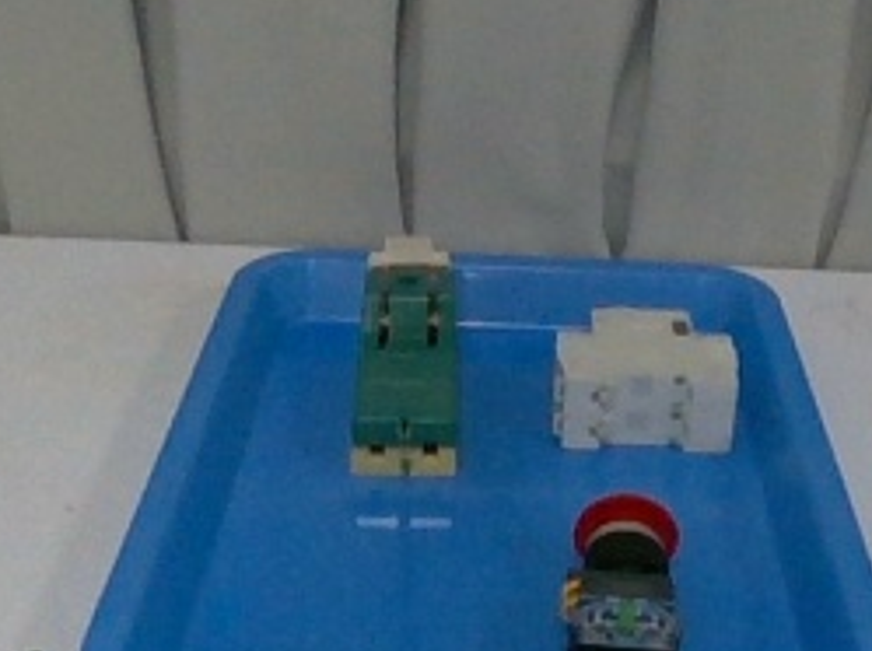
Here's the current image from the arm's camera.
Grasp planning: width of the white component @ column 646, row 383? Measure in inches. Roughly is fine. In reality, the white component @ column 646, row 383 is 3 inches wide.
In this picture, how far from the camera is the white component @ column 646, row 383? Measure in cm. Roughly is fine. The estimated depth of the white component @ column 646, row 383 from the camera is 59 centimetres.
